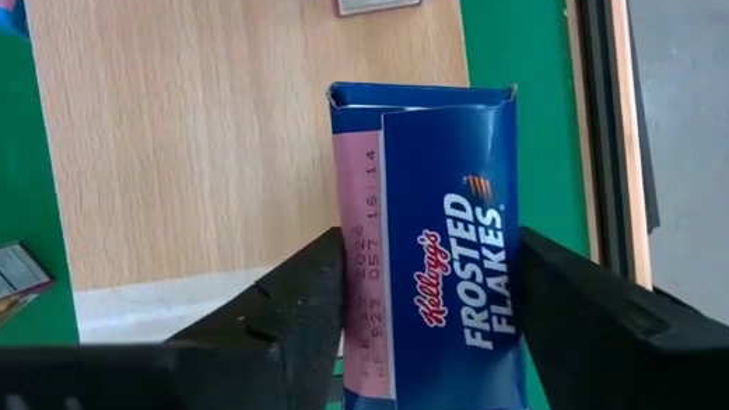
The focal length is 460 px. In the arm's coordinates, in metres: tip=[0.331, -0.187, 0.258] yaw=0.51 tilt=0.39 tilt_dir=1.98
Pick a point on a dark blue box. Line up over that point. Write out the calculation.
Dark blue box: pixel (433, 260)
Spot straight below the gripper: (438, 251)
Offset right in the image ≈ -0.003 m
Offset up in the image ≈ 0.001 m
Image right, in the arm's axes = (cos(yaw), sin(yaw)) = (cos(0.51), sin(0.51)) = (0.873, 0.488)
Image up, in the arm's axes = (-sin(yaw), cos(yaw)) = (-0.488, 0.873)
Move = offset right · image right + offset up · image up = -0.003 · (0.873, 0.488) + 0.001 · (-0.488, 0.873) = (-0.003, -0.001) m
Target = tip + move = (0.331, -0.187) + (-0.003, -0.001) = (0.328, -0.188) m
Length of the move = √((-0.003)² + (-0.001)²) = 0.003 m
Lined up before moving (within 0.02 m)? 0.003 < 0.02, so yes
